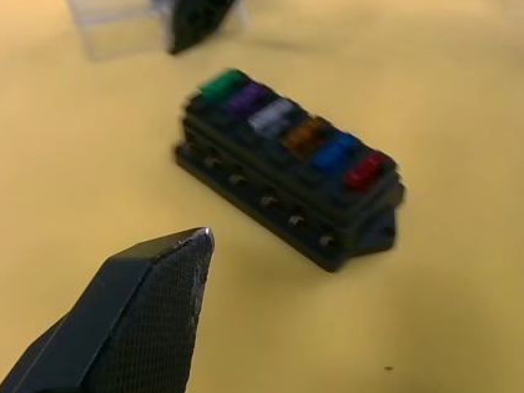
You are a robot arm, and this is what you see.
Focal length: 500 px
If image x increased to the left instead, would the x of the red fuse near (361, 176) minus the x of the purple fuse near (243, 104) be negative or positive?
Negative

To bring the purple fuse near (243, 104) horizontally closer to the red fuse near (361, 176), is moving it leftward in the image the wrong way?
Yes

